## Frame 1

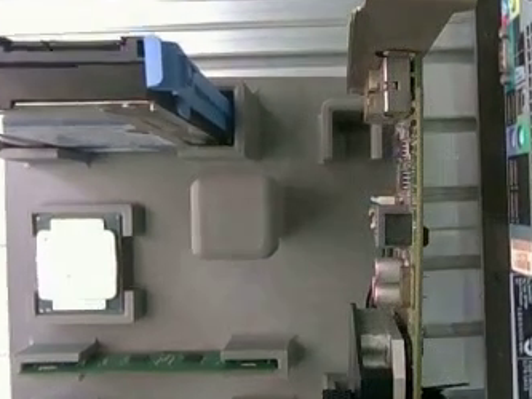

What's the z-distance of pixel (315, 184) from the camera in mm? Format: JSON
{"answer_mm": 360}
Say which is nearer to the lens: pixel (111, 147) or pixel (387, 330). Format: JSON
{"answer": "pixel (387, 330)"}
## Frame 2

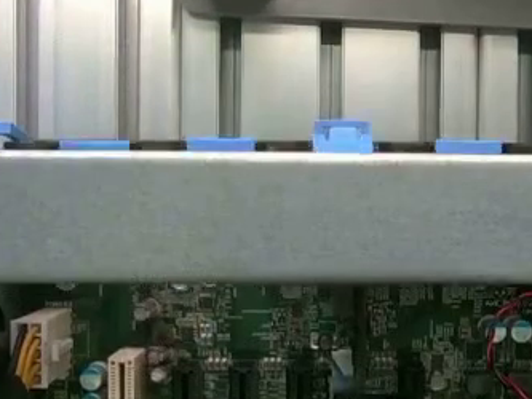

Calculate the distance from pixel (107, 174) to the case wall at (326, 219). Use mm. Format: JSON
{"answer_mm": 28}
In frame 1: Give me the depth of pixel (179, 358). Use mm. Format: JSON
{"answer_mm": 354}
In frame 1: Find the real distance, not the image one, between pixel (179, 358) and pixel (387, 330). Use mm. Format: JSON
{"answer_mm": 227}
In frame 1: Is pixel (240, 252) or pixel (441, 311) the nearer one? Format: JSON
{"answer": "pixel (240, 252)"}
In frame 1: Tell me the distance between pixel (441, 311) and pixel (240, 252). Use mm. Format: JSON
{"answer_mm": 181}
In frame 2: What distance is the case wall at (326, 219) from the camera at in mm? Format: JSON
{"answer_mm": 81}
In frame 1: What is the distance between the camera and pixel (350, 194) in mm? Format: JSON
{"answer_mm": 357}
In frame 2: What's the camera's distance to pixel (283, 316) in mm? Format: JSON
{"answer_mm": 232}
